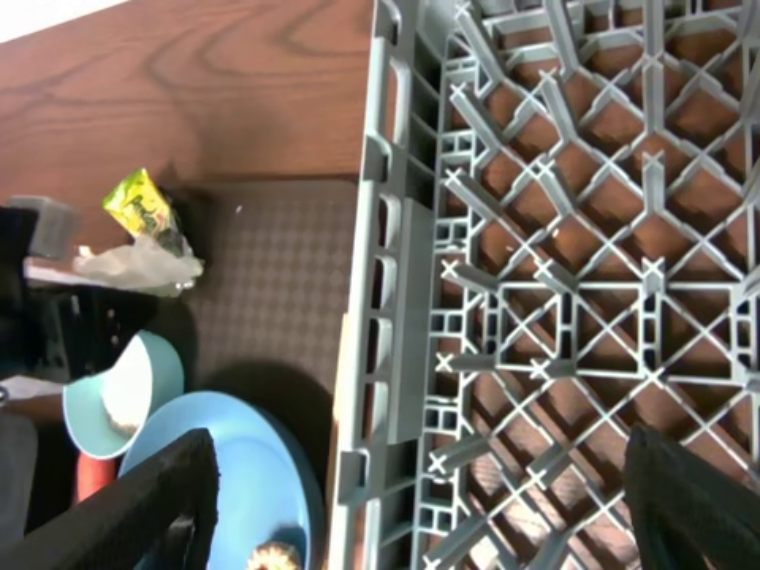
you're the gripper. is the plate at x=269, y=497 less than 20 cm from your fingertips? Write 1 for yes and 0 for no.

0

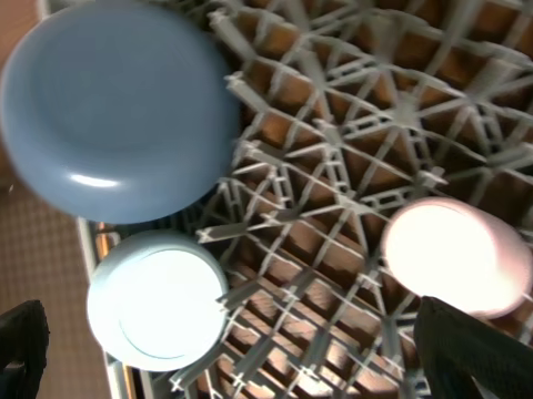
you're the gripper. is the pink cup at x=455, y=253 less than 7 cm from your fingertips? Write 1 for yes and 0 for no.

0

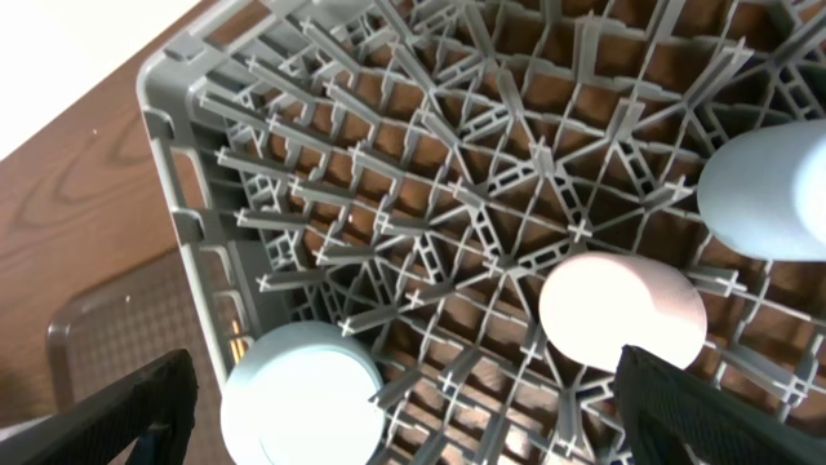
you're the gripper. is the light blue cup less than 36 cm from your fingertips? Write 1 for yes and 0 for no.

1

